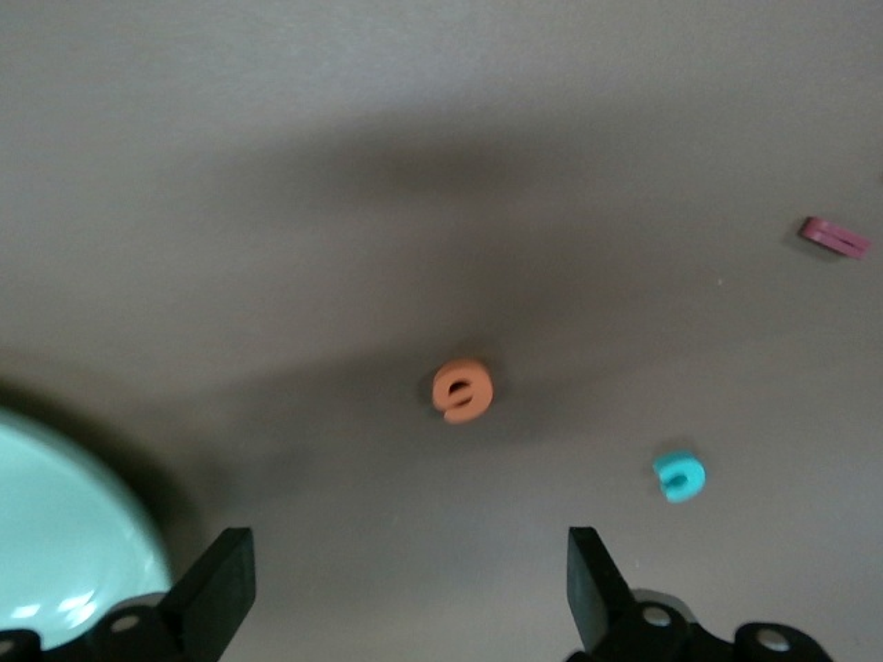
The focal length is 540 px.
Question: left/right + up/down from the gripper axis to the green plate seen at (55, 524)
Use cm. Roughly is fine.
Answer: To center the green plate seen at (55, 524) on the tool axis, the gripper moves 16cm to the left and 3cm down.

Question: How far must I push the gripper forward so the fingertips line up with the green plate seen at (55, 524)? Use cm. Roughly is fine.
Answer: Something like 7cm.

